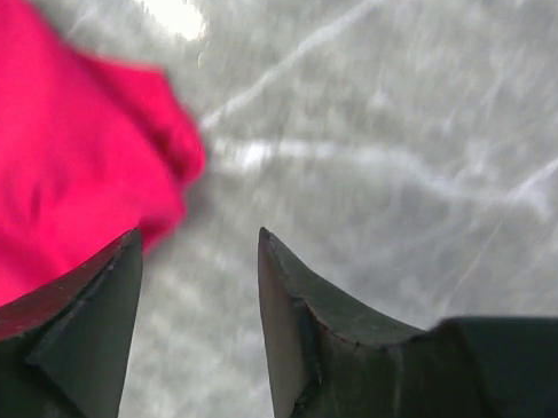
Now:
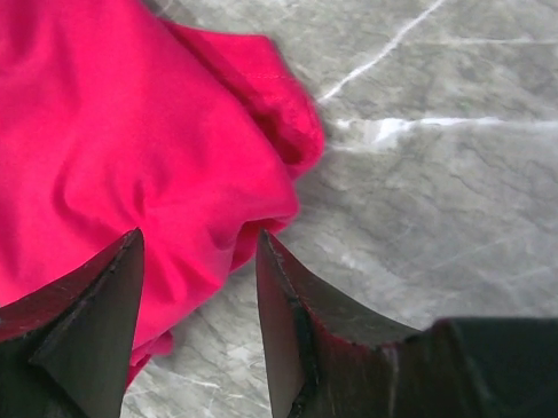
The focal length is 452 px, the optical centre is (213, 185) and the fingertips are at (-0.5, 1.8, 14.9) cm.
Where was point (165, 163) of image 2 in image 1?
[65, 171]
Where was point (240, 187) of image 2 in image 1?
[135, 195]
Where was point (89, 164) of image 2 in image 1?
out of view
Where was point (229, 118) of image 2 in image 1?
[127, 135]
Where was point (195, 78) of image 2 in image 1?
[97, 98]
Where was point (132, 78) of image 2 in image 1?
[37, 93]
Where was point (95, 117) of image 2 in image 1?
out of view
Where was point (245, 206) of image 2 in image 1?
[139, 212]
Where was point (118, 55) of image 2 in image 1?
[24, 67]
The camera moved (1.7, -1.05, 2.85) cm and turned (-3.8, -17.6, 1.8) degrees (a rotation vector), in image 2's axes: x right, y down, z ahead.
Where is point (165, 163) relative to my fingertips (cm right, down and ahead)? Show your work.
Same point in image 1: (65, 171)
Lens distortion: small
Without the rotation = (65, 171) rotated by (3.8, 17.6, -1.8) degrees = (208, 144)
Shift in x = 208 - 165 = 43 px
Pixels from centre = 208 - 213 = -5 px
Depth = (focal length * move right - pixels from centre * move ahead) / shift = (452 * 1.7 - (-5) * 2.85) / 43 = (768.4 - (-14.25)) / 43 = 782.65 / 43 = 18.2 cm
Right of the camera = (x - centre x) * depth / focal length = (165 - 213) * 18.2 / 452 = -1.9 cm
Down from the camera = (y - centre y) * depth / focal length = (163 - 185) * 18.2 / 452 = -0.9 cm
Offset = (right, down, depth) - fingertips = (-1.9, -0.9, 18.2) - (-0.5, 1.8, 14.9) = (-1.4, -2.7, 3.3) cm
Is that point where the fingertips would close? no
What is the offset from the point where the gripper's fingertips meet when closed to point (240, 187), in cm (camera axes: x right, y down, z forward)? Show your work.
Same point in image 1: (135, 195)
Lens distortion: small
Without the rotation = (135, 195) rotated by (3.8, 17.6, -1.8) degrees = (275, 165)
Shift in x = 275 - 240 = 35 px
Pixels from centre = 275 - 213 = 62 px
Depth = (focal length * move right - pixels from centre * move ahead) / shift = (452 * 1.7 - 62 * 2.85) / 35 = (768.4 - 176.7) / 35 = 591.7 / 35 = 16.9 cm
Right of the camera = (x - centre x) * depth / focal length = (240 - 213) * 16.9 / 452 = 1.0 cm
Down from the camera = (y - centre y) * depth / focal length = (187 - 185) * 16.9 / 452 = 0.1 cm
Offset = (right, down, depth) - fingertips = (1.0, 0.1, 16.9) - (-0.5, 1.8, 14.9) = (1.5, -1.7, 2.0) cm
Is that point where the fingertips would close? no
